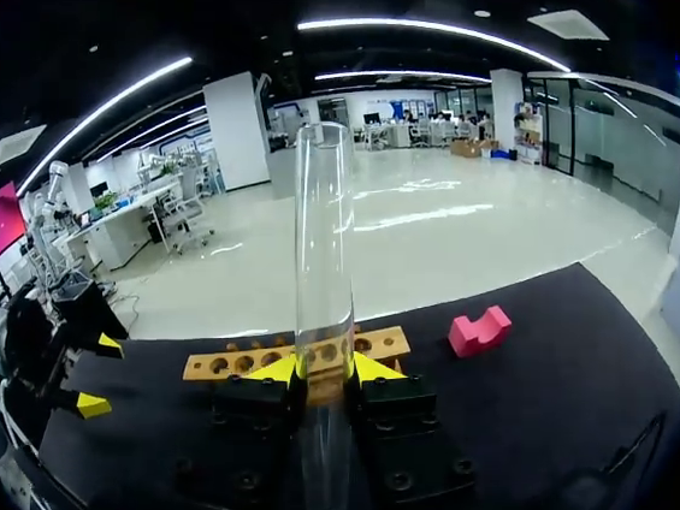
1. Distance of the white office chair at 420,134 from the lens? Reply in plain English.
Maybe 227.2 inches.
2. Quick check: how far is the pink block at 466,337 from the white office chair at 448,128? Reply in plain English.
Roughly 273.9 inches.
